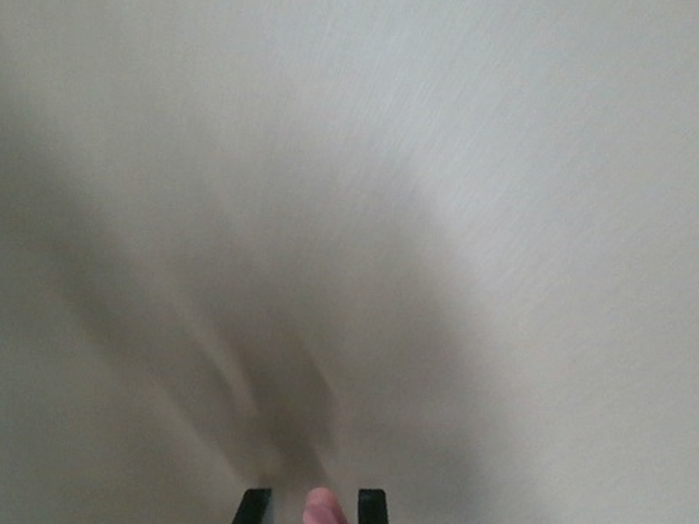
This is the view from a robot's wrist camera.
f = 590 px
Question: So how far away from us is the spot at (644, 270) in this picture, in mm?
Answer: Roughly 169 mm from the viewpoint.

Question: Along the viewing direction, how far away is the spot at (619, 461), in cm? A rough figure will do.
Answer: It's 17 cm away.

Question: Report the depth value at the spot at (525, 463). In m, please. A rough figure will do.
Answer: Maybe 0.17 m.

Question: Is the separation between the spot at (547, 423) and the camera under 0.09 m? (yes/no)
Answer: No

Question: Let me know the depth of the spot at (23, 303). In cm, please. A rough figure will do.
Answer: Maybe 17 cm.

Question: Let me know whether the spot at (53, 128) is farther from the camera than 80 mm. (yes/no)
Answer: Yes

